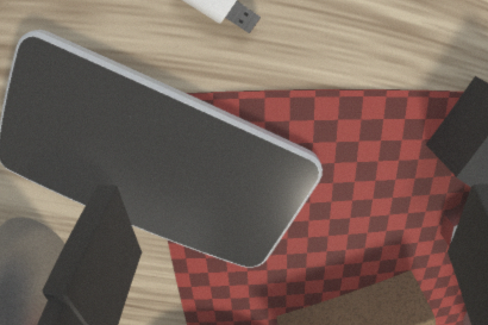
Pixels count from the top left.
- How far does the hand have to reach forward to get level with the phone near (150,151)?
- 2.8 inches
- Which of the spot at (423,185) and the spot at (350,13) sits nearer to my fingertips?
- the spot at (350,13)
- How far should you strafe to line up with the phone near (150,151)?
- left: 2.5 inches
